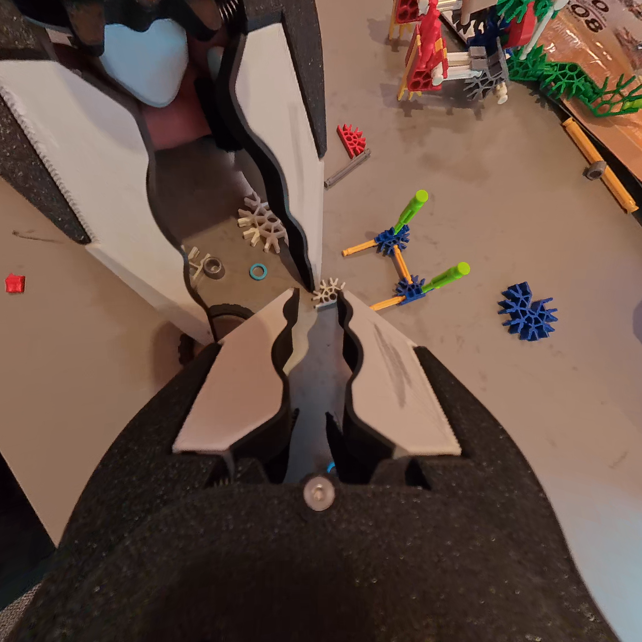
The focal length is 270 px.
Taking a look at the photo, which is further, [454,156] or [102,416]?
[454,156]

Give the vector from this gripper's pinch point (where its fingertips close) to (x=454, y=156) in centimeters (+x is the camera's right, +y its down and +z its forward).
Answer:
(9.4, -10.1, 3.8)

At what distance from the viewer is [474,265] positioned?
0.582 ft

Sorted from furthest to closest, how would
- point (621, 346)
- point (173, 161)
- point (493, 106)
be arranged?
point (493, 106)
point (621, 346)
point (173, 161)

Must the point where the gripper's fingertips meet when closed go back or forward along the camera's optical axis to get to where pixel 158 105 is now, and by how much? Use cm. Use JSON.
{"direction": "back", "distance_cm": 5.5}

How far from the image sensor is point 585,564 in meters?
0.153

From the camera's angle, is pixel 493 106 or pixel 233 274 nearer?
pixel 233 274

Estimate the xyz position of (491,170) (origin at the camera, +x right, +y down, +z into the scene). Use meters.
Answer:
(0.122, -0.108, 0.193)

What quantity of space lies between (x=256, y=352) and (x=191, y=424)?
0.098ft

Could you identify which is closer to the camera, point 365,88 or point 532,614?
point 532,614

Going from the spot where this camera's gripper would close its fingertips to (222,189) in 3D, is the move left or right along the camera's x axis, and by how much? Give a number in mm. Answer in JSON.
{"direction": "left", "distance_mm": 58}

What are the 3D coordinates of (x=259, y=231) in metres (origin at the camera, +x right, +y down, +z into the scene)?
(-0.034, -0.050, 0.151)

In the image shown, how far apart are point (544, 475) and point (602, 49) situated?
0.319 metres

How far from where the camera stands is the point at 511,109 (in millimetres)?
207

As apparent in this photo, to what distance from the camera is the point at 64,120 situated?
68mm

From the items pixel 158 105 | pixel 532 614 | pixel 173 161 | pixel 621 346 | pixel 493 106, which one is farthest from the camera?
pixel 493 106

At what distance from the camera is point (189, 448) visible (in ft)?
0.206

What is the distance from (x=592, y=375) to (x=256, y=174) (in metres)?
0.250

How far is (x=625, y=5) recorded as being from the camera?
24.6cm

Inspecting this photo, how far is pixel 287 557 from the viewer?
0.043 meters

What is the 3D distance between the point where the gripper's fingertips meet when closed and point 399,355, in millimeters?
72

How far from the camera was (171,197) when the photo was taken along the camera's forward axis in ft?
0.498

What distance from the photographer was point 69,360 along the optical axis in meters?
0.129

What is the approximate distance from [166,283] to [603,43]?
365mm

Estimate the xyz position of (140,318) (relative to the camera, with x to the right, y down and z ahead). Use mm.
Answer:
(-92, -1, 138)

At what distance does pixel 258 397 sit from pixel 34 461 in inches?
4.94
